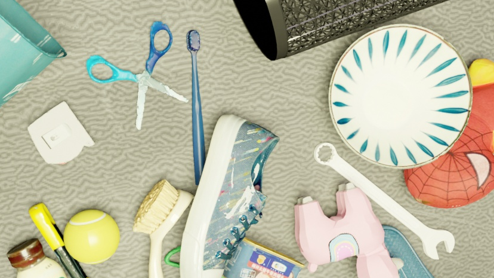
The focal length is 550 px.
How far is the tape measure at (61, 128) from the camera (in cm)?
64.3
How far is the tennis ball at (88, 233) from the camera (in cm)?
65.5
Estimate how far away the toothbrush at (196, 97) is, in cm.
67.9
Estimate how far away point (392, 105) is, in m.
0.669
